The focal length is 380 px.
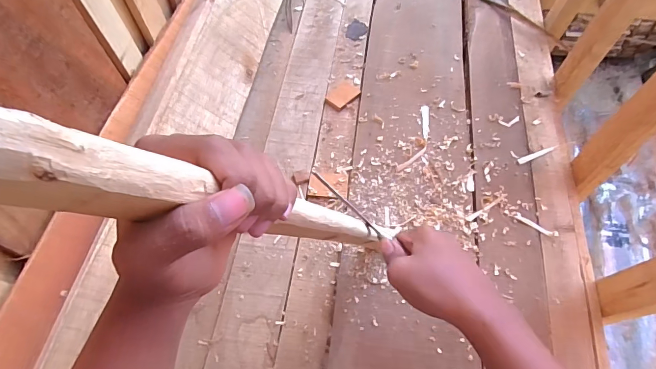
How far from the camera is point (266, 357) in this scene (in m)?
0.487

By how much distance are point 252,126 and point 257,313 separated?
1.069 feet

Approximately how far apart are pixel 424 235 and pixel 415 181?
24.9 cm

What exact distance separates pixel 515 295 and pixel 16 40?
0.671 m

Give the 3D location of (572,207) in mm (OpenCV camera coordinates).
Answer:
(388, 36, 599)

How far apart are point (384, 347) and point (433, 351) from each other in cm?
6.4

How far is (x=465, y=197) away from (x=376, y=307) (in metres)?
0.226

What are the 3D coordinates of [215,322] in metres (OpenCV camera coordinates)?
(-0.152, 0.186, 0.510)

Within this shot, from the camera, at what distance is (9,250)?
0.424 meters

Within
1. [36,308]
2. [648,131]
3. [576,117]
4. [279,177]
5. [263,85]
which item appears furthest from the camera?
[576,117]

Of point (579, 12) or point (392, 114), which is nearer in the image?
point (392, 114)

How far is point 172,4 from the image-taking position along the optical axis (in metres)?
0.684

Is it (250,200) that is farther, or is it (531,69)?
(531,69)

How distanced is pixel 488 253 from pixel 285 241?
11.80 inches

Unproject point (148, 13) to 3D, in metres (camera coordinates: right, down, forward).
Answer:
(-0.289, -0.275, 0.609)

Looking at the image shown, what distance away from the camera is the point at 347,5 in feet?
2.742

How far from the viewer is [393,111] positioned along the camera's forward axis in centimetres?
68.3

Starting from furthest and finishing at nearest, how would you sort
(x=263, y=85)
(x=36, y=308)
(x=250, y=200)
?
(x=263, y=85) > (x=36, y=308) > (x=250, y=200)

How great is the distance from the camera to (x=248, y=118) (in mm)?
684

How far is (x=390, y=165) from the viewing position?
2.048 feet

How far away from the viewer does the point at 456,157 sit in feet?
2.083

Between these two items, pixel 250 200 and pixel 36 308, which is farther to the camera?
pixel 36 308

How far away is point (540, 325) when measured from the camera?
507mm
